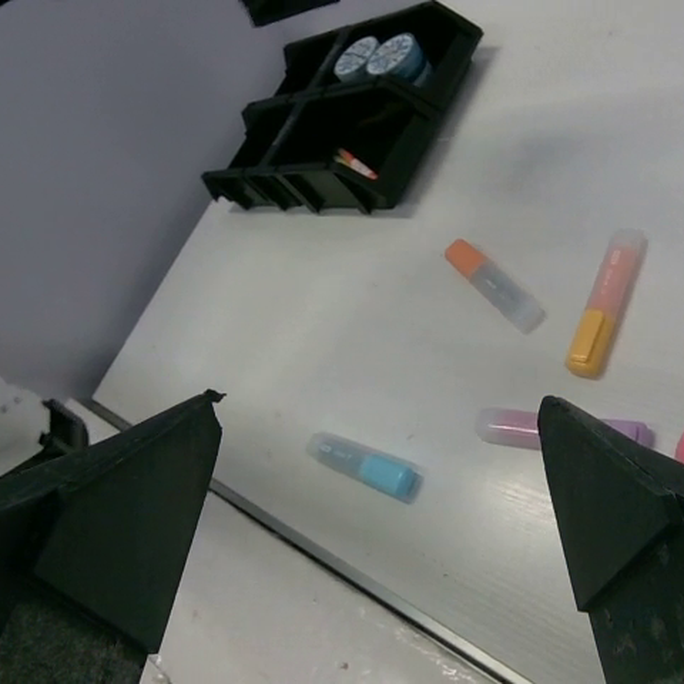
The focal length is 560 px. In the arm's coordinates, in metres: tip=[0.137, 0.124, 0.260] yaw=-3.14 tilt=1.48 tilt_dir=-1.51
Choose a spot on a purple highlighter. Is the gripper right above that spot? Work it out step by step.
Purple highlighter: at (502, 426)
Going straight down, the gripper lands at: (633, 573)
Offset right in the image ≈ -0.066 m
Offset up in the image ≈ 0.104 m
Image right, in the arm's axes = (cos(yaw), sin(yaw)) = (cos(-3.14), sin(-3.14)) = (-1.000, -0.002)
Image up, in the arm's axes = (-sin(yaw), cos(yaw)) = (0.002, -1.000)
Move = offset right * image right + offset up * image up = -0.066 * (-1.000, -0.002) + 0.104 * (0.002, -1.000) = (0.066, -0.104) m
Target = tip + move = (0.137, 0.124) + (0.066, -0.104) = (0.203, 0.020) m
Distance to move = sqrt(0.066^2 + (-0.104)^2) = 0.123 m
Lined up (within 0.02 m)? 0.123 >= 0.02, so no
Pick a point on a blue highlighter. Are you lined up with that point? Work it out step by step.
Blue highlighter: at (391, 476)
Going straight down, the gripper lands at: (633, 573)
Offset right in the image ≈ -0.157 m
Offset up in the image ≈ 0.084 m
Image right, in the arm's axes = (cos(yaw), sin(yaw)) = (cos(-3.14), sin(-3.14)) = (-1.000, -0.002)
Image up, in the arm's axes = (-sin(yaw), cos(yaw)) = (0.002, -1.000)
Move = offset right * image right + offset up * image up = -0.157 * (-1.000, -0.002) + 0.084 * (0.002, -1.000) = (0.157, -0.084) m
Target = tip + move = (0.137, 0.124) + (0.157, -0.084) = (0.294, 0.040) m
Distance to move = sqrt(0.157^2 + (-0.084)^2) = 0.178 m
Lined up (within 0.02 m)? 0.178 >= 0.02, so no
